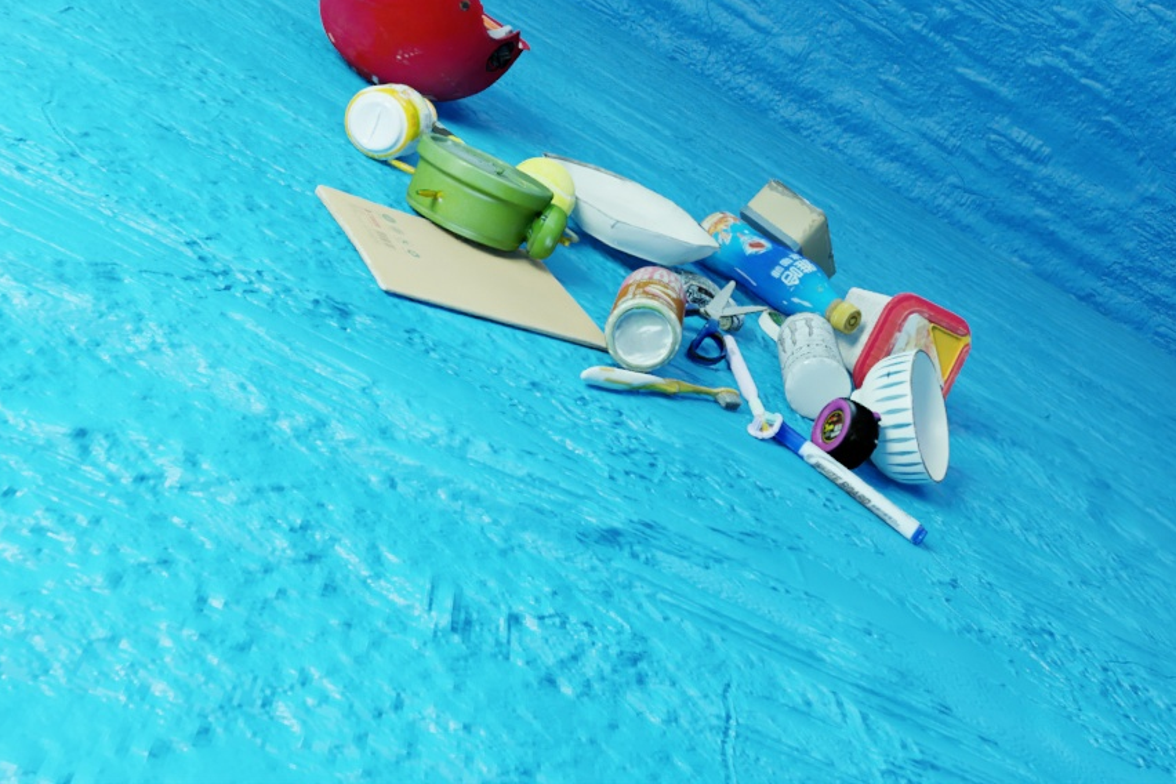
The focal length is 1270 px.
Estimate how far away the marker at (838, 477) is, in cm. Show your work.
Edges: (777, 428), (925, 539)
Actual size across the view ≈ 14.6 cm
Apparent size = √((925 − 777)² + (539 − 428)²) = 185 px
Depth = focal length × actual size ÷ apparent size = 1270 × 14.6 ÷ 185 = 100.2 cm
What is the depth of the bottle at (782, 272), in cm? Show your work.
Edges: (702, 227), (861, 322)
Actual size across the view ≈ 19.6 cm
Apparent size = √((861 − 702)² + (322 − 227)²) = 185 px
Depth = focal length × actual size ÷ apparent size = 1270 × 19.6 ÷ 185 = 134.6 cm
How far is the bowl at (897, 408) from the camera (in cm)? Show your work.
Edges: (888, 355), (924, 484)
Actual size across the view ≈ 11.6 cm
Apparent size = √((924 − 888)² + (484 − 355)²) = 134 px
Depth = focal length × actual size ÷ apparent size = 1270 × 11.6 ÷ 134 = 109.9 cm
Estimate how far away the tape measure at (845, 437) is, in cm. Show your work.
Edges: (819, 412), (875, 449)
Actual size across the view ≈ 5.5 cm
Apparent size = √((875 − 819)² + (449 − 412)²) = 67 px
Depth = focal length × actual size ÷ apparent size = 1270 × 5.5 ÷ 67 = 104.3 cm
